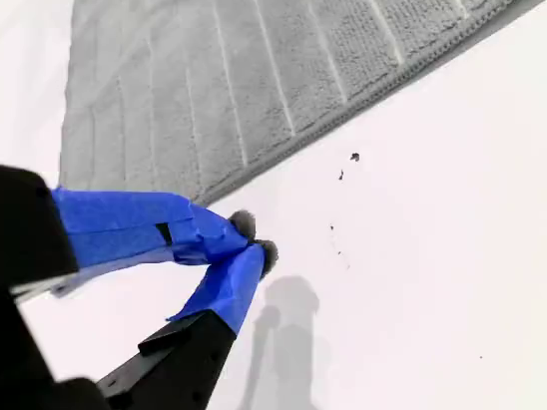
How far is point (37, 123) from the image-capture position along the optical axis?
1.251 ft

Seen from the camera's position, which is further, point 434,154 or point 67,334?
point 67,334

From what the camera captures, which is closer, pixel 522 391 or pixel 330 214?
pixel 522 391

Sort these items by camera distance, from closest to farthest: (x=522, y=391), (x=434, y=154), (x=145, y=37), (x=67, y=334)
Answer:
(x=522, y=391) < (x=434, y=154) < (x=67, y=334) < (x=145, y=37)

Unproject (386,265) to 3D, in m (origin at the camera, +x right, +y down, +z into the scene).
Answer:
(0.037, 0.020, 0.146)

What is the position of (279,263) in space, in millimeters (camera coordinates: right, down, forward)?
(3, 23, 173)

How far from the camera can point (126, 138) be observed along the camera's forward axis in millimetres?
275

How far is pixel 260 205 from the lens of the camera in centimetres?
19.0

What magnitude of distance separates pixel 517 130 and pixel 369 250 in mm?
59

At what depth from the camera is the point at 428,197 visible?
5.69 inches

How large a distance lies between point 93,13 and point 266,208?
295 millimetres

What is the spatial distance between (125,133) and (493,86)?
0.210 m

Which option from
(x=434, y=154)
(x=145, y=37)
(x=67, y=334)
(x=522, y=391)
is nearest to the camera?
(x=522, y=391)

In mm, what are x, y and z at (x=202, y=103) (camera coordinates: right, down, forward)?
(-37, -53, 239)

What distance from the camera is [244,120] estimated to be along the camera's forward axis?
21.3 cm

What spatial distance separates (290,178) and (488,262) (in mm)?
84

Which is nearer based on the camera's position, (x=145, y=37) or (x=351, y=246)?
(x=351, y=246)

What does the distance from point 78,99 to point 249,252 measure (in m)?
0.264

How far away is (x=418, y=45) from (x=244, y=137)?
0.085 metres

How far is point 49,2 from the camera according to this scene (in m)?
0.484

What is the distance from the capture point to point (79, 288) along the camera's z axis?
0.247 metres

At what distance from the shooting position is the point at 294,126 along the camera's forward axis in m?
0.190

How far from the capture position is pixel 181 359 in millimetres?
92
